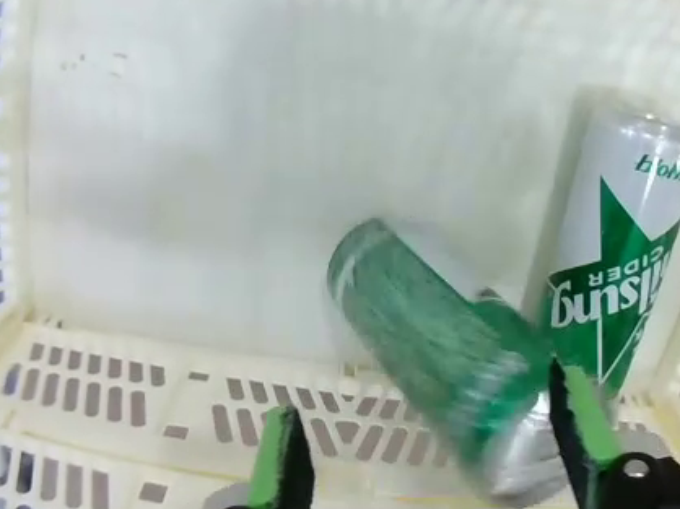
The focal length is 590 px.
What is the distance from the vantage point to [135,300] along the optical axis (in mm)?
294

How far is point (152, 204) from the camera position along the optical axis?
275 millimetres

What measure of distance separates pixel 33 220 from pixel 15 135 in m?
0.046

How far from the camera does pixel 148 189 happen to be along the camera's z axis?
10.70 inches

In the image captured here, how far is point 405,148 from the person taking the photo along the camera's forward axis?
260 mm

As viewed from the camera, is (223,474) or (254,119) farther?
(254,119)

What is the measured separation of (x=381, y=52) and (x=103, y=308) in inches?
7.53

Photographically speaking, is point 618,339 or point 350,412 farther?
point 350,412

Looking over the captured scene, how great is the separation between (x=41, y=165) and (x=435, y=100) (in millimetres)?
194

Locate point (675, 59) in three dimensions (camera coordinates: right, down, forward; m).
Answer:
(0.156, -0.093, 0.235)

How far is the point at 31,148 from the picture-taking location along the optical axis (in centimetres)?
26.6

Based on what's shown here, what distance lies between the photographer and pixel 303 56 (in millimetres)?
246

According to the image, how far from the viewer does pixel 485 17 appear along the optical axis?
0.235 meters

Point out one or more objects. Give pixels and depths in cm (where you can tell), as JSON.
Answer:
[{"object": "green can", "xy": [422, 350]}, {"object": "silver-and-green can", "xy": [625, 246], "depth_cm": 22.3}]

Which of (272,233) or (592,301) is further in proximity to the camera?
(272,233)

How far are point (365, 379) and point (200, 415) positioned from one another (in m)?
0.086

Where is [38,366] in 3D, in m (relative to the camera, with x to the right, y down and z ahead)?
(-0.150, 0.055, 0.262)

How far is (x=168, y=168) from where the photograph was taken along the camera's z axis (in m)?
0.268
